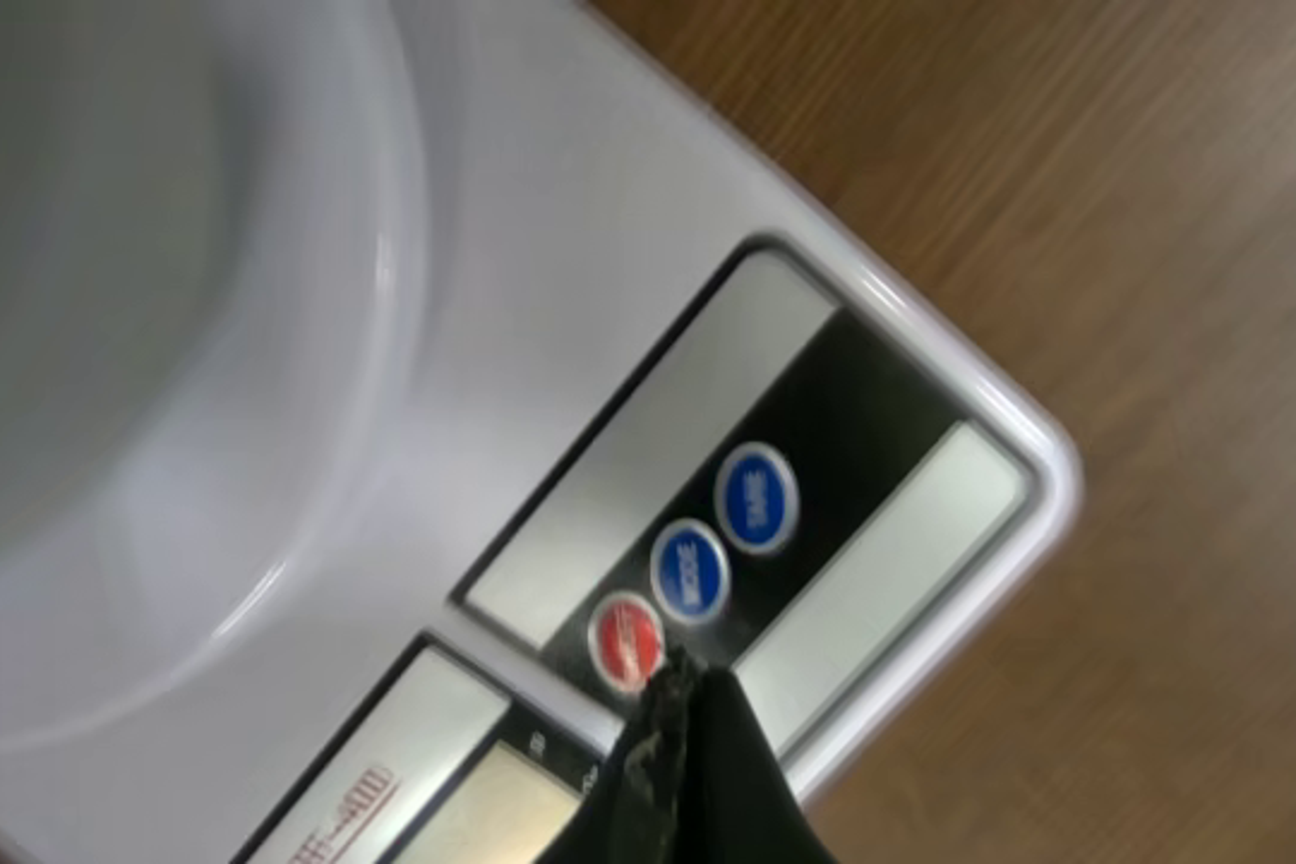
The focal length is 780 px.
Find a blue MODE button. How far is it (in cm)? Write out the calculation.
Position in the image: (759, 490)
Edges: (757, 442), (757, 553)
Span in the image = 553 - 442 = 111 px
Physical span ≈ 1.6 cm
Distance from the camera = focal length · physical span / span in the image = 780 · 1.6 / 111 = 11.2 cm
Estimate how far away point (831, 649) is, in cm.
11.5
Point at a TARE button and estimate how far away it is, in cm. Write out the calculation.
Position in the image: (690, 562)
Edges: (651, 571), (728, 571)
Span in the image = 728 - 651 = 77 px
Physical span ≈ 1.1 cm
Distance from the camera = focal length · physical span / span in the image = 780 · 1.1 / 77 = 11.1 cm
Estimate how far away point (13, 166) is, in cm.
8.6
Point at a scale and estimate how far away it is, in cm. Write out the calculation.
Position in the image: (572, 428)
Edges: (135, 432), (1062, 432)
Span in the image = 1062 - 135 = 927 px
Physical span ≈ 12.0 cm
Distance from the camera = focal length · physical span / span in the image = 780 · 12.0 / 927 = 10.1 cm
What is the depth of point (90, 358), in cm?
8.9
